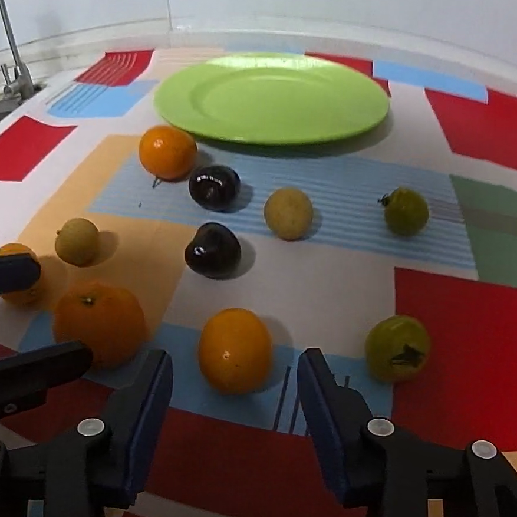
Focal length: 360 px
Input: Horizontally speaking, is the smaller orange near (x=236, y=349) between the large orange near (x=101, y=324) and the right edge of the image?
Output: Yes
Input: Seen from the camera, does reaching the large orange near (x=101, y=324) from its left put the hand between the smaller orange near (x=236, y=349) and the large orange near (x=101, y=324)?
Output: No
